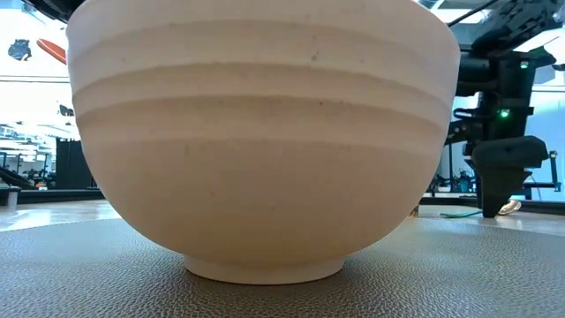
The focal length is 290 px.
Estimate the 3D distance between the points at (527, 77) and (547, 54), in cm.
4.4
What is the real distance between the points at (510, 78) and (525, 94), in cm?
2.8
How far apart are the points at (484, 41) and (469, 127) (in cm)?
10.6
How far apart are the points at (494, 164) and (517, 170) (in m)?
0.021
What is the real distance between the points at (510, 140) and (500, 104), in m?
0.047
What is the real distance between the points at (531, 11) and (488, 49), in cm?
5.4
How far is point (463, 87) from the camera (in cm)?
36.0
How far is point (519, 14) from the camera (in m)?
0.341
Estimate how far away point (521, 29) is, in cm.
34.5
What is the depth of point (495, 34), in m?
0.345
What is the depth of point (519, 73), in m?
0.351
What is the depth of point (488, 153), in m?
0.316
